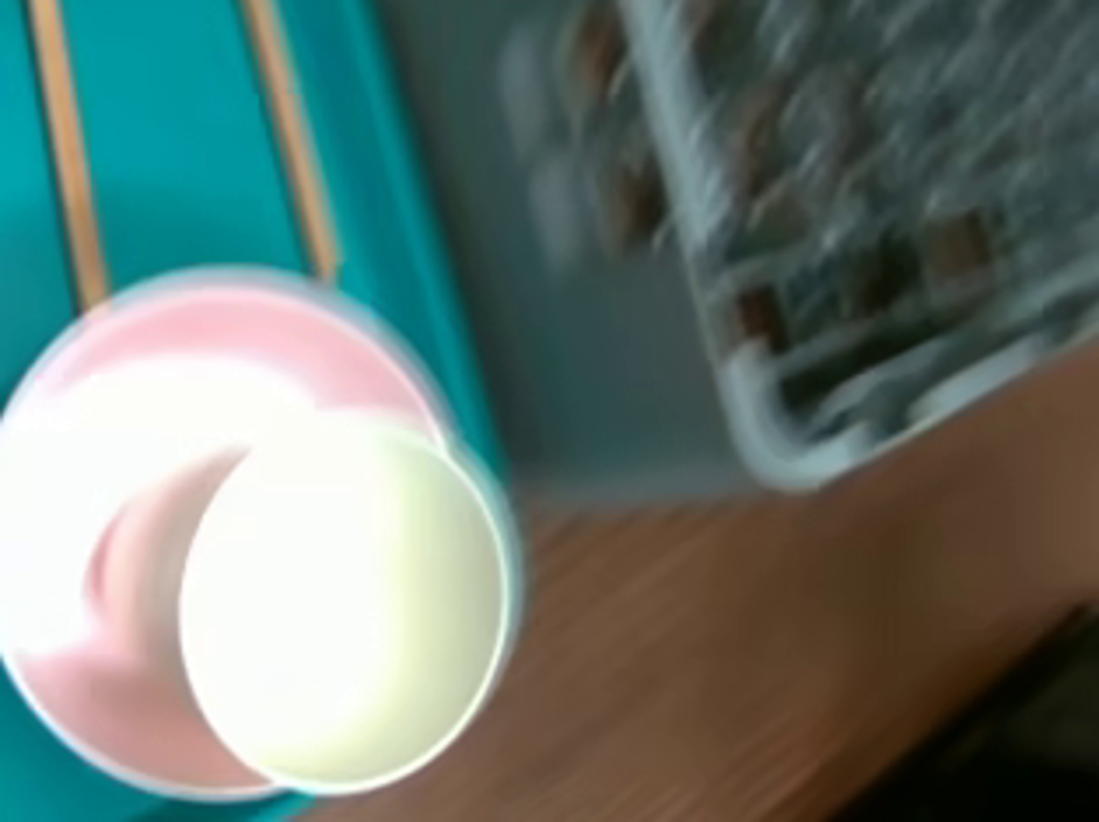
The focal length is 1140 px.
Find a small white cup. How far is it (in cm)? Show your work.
Position in the image: (344, 599)
Edges: (287, 784), (407, 426)
Apparent span = sqrt((407 - 287)^2 + (784 - 426)^2) = 378 px
Actual span: about 9.8 cm
Distance = focal length * actual span / apparent span = 1140 * 9.8 / 378 = 29.6 cm
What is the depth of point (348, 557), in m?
0.313
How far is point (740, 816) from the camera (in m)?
0.412
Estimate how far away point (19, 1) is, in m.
0.275
